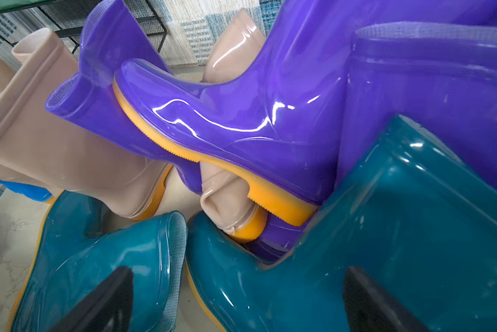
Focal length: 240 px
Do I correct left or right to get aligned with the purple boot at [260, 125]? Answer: right
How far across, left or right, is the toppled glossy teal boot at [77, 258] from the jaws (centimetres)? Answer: 21.4 to the left
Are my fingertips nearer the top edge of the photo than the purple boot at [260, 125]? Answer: nope
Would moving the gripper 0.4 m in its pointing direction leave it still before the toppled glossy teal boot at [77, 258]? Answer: nope
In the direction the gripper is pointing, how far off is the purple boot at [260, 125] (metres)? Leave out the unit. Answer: 0.131
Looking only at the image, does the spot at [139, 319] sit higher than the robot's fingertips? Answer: nope
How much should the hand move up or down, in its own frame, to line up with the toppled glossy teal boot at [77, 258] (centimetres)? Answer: 17.7 down
